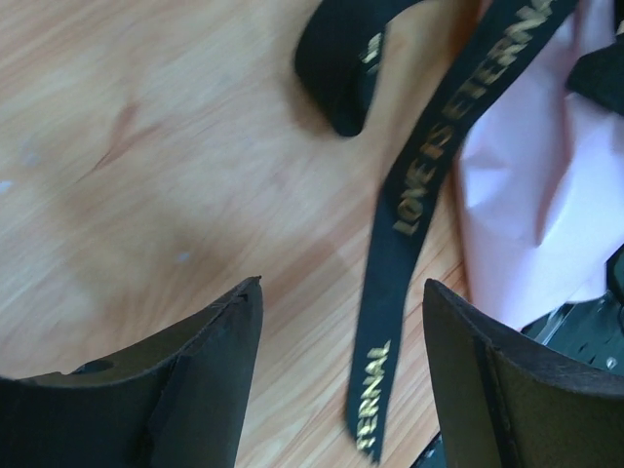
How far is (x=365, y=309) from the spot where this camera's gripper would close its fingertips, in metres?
0.040

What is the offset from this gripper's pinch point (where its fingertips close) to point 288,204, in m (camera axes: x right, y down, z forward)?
(-0.019, -0.030, 0.014)

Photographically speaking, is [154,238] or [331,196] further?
[331,196]

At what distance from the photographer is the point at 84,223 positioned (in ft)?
0.447

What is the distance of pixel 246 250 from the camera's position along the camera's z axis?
0.522 feet

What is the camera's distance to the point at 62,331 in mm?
138

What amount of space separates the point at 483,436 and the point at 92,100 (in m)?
0.138

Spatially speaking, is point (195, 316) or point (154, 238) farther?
point (154, 238)

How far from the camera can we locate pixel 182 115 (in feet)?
0.469

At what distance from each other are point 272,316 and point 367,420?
2.91 inches

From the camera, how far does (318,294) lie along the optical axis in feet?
0.573

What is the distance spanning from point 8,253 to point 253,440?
11.1cm

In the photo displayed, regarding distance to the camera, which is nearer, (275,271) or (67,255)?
(67,255)

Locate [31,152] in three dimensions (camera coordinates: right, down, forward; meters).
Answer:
(-0.081, -0.024, 0.128)

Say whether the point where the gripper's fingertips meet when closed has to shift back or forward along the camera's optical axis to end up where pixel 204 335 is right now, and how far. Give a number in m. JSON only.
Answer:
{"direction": "back", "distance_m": 0.055}

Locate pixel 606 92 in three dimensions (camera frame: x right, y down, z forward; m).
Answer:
(0.104, -0.050, 0.140)

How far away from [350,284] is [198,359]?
4.07 inches

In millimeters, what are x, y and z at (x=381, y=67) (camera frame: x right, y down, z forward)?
(29, -68, 170)

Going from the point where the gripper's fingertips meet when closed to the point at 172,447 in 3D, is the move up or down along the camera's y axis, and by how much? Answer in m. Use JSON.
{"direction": "down", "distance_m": 0.017}

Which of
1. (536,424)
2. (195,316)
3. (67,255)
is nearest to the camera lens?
(536,424)

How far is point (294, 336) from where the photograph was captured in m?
0.173

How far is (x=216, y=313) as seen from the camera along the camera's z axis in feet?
0.356

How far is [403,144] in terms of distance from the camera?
0.180 m

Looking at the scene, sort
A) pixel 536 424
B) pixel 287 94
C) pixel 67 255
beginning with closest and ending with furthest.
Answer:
pixel 536 424, pixel 67 255, pixel 287 94

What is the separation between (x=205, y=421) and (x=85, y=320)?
0.073 metres

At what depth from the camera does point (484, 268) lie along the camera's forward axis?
7.29 inches

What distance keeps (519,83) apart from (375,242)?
8.4cm
